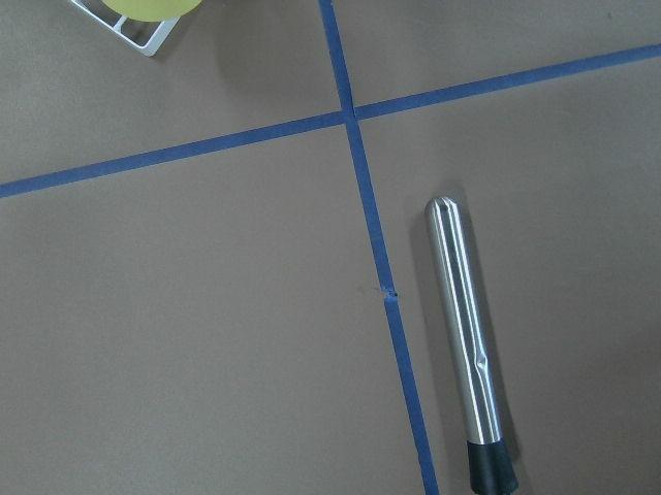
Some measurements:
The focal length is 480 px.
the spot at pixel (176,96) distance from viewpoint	14 in.
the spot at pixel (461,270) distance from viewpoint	14 in.
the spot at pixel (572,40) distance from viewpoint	14 in.
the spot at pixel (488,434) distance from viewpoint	13 in.
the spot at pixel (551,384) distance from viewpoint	14 in.
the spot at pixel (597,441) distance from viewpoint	14 in.
